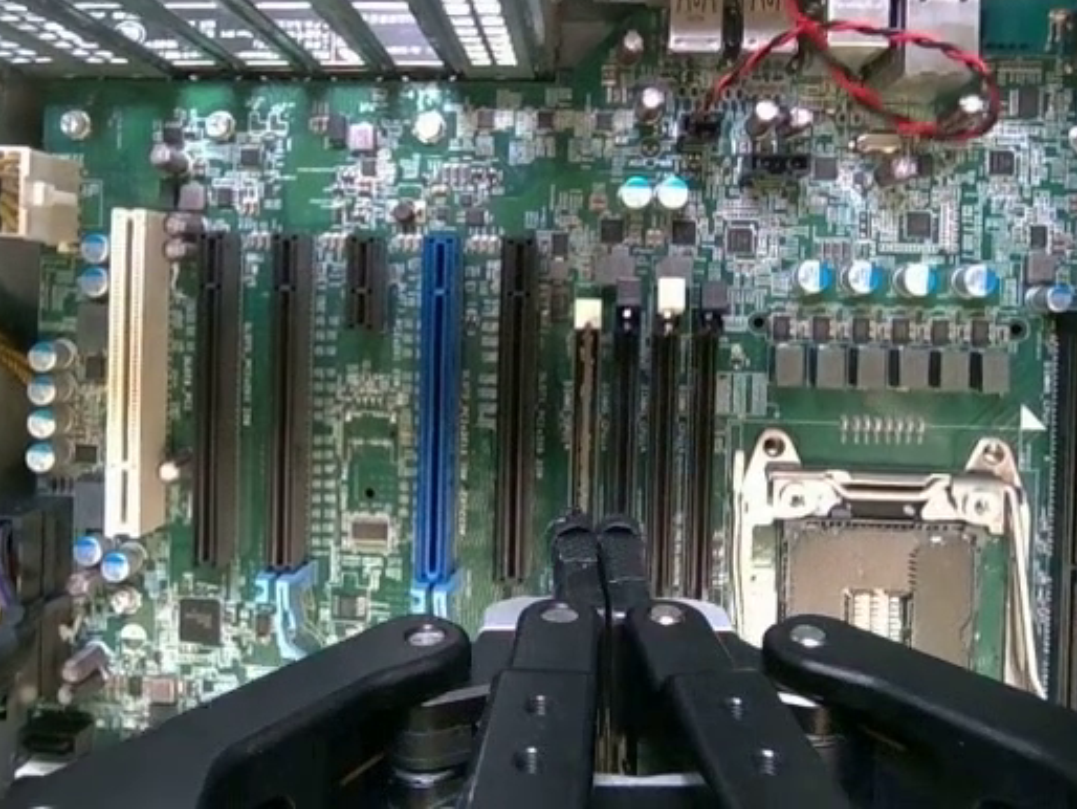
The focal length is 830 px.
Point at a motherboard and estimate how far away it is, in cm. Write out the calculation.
Location: (369, 328)
Opposite edges: (34, 381), (1056, 350)
Size in pixels = √((1056 - 34)² + (381 - 350)²) = 1022 px
Real size ≈ 27.0 cm
Depth = focal length × real size / size in pixels = 830 × 27.0 / 1022 = 21.9 cm
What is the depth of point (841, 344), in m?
0.214
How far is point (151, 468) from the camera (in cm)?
21.8
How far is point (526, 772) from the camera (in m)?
0.074
